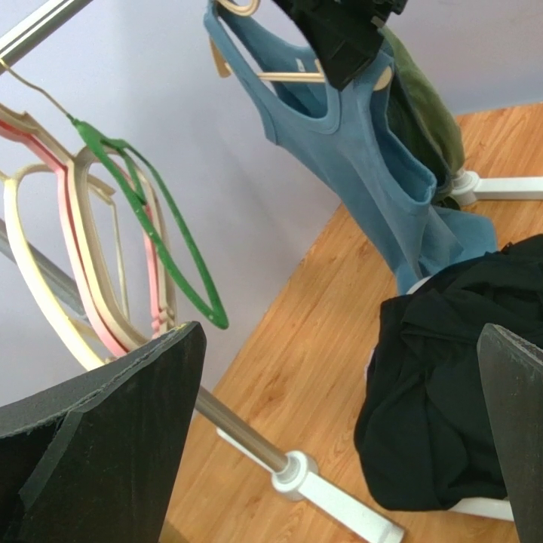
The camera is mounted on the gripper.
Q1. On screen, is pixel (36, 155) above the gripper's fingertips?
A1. yes

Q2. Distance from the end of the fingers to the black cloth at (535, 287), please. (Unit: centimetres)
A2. 35.7 centimeters

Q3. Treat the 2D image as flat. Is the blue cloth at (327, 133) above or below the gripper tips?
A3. above

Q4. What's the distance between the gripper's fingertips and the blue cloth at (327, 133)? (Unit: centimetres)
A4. 37.8 centimeters

